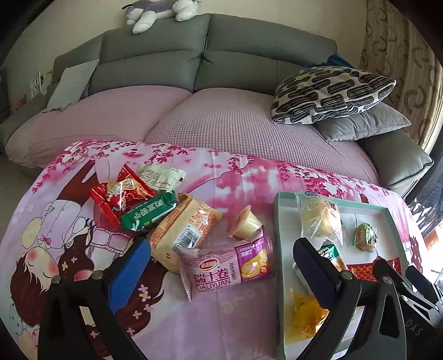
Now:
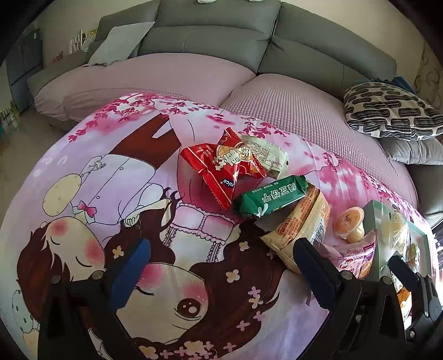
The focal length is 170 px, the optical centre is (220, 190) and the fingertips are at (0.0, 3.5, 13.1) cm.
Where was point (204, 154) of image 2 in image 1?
[101, 191]
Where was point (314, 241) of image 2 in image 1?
[177, 245]
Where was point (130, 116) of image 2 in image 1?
[70, 166]
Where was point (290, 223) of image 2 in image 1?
[155, 232]
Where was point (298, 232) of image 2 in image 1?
[160, 239]
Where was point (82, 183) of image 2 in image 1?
[42, 223]
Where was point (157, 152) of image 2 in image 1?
[83, 193]
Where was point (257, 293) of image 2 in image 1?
[145, 290]
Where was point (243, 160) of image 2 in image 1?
[129, 189]
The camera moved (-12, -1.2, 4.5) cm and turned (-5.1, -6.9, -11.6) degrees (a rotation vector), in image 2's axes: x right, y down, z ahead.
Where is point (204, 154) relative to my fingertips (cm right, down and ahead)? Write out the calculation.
Match in image 1: (101, 191)
Lens distortion: too large to triangulate
Depth ≈ 16.5 cm
Right of the camera = (x - centre x) · depth / focal length = (204 - 220) · 16.5 / 170 = -1.6 cm
Down from the camera = (y - centre y) · depth / focal length = (154 - 190) · 16.5 / 170 = -3.5 cm
Offset = (right, down, depth) - fingertips = (-1.6, -3.5, 16.5) - (0.0, 3.5, 13.1) = (-1.6, -7.0, 3.4) cm
Would closing now pinch that exact spot? no
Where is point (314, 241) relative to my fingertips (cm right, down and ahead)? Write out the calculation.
Match in image 1: (177, 245)
Lens distortion: too large to triangulate
Depth ≈ 13.5 cm
Right of the camera ≈ 8.6 cm
Down from the camera ≈ 4.7 cm
Offset = (right, down, depth) - fingertips = (8.6, 4.7, 13.5) - (0.0, 3.5, 13.1) = (8.6, 1.2, 0.4) cm
Would closing now pinch that exact spot? no
